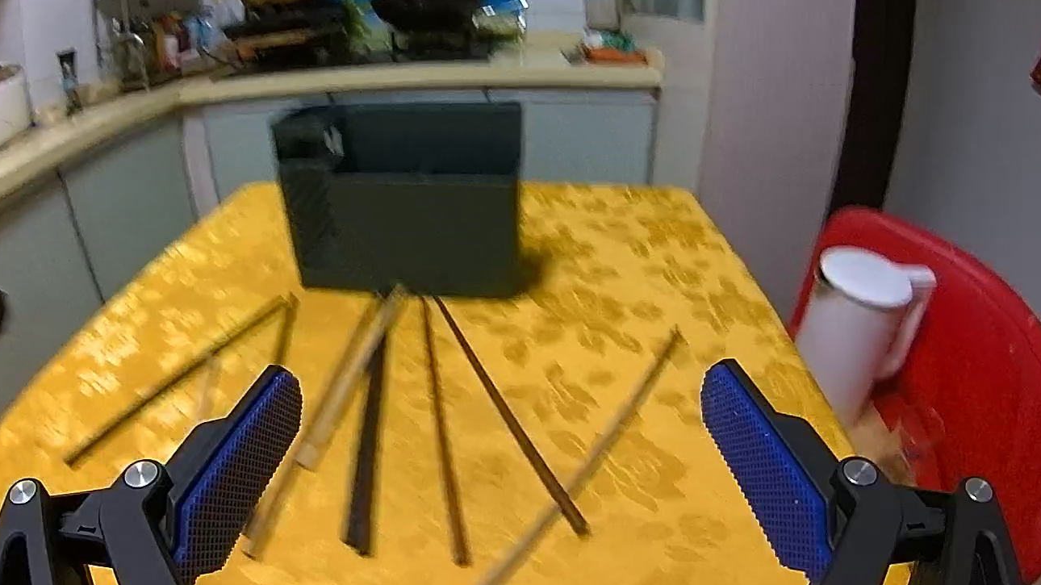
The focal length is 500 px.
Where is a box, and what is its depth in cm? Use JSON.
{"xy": [395, 195], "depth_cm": 39.1}
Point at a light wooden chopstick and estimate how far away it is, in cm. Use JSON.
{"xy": [507, 563], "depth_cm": 21.1}
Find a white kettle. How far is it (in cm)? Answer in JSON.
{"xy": [867, 305], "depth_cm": 45.3}
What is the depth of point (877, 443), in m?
0.496
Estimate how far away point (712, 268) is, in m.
0.474
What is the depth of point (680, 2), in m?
0.907
